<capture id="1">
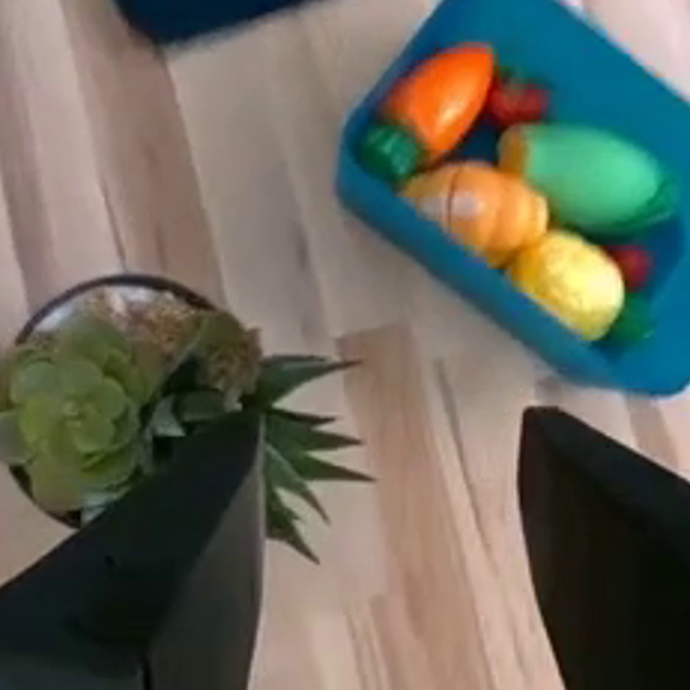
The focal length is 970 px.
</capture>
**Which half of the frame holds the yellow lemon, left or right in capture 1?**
right

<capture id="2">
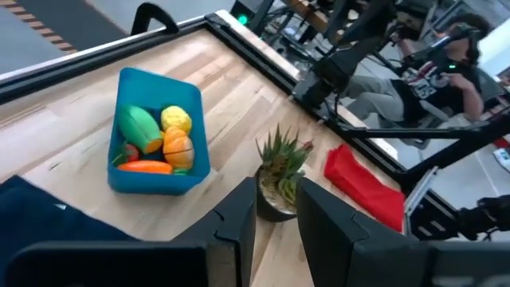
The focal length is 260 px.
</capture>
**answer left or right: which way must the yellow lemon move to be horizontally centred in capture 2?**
right

